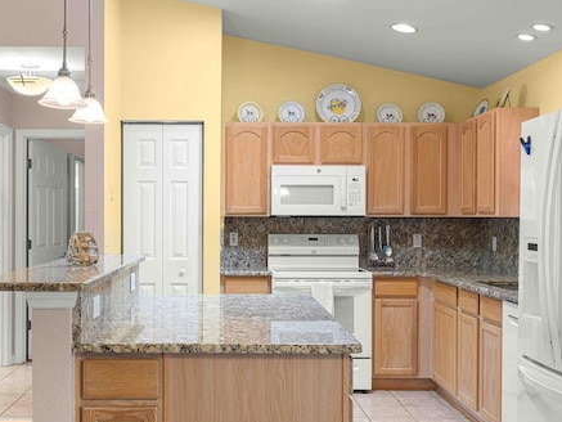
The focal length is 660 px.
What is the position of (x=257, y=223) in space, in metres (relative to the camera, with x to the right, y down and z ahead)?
(-0.20, 0.10, 5.62)

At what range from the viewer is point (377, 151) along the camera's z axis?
17.6ft

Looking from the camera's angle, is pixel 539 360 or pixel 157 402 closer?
pixel 157 402

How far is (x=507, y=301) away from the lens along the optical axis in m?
3.68

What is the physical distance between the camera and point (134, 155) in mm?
4851

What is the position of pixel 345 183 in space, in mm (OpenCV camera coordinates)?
(506, -219, 5277)

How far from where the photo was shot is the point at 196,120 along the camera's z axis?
483cm

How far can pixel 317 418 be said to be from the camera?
2451mm

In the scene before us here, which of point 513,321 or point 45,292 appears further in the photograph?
point 513,321

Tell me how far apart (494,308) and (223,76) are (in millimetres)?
2947

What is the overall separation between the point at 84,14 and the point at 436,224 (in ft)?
10.9

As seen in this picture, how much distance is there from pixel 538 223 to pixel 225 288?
263cm

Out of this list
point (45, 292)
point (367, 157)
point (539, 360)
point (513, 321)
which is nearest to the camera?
point (45, 292)

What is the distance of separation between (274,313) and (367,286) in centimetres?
216

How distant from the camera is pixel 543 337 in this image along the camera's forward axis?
2.98 meters

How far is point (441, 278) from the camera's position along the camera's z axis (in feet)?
15.8

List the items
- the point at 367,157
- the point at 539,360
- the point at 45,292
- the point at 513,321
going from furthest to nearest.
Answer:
1. the point at 367,157
2. the point at 513,321
3. the point at 539,360
4. the point at 45,292

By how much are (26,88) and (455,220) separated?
11.8 feet

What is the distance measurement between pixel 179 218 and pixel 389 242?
1.87 m

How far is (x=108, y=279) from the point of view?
116 inches

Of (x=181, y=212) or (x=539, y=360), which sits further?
(x=181, y=212)

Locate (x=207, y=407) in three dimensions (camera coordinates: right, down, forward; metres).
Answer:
(-0.27, 0.73, 2.43)

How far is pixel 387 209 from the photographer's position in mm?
5397
